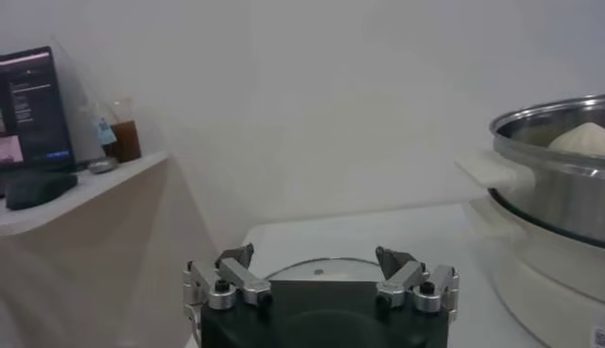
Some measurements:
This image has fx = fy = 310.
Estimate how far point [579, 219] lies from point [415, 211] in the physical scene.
15.6 inches
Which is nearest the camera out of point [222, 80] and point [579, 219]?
point [579, 219]
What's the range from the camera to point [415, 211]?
25.4 inches
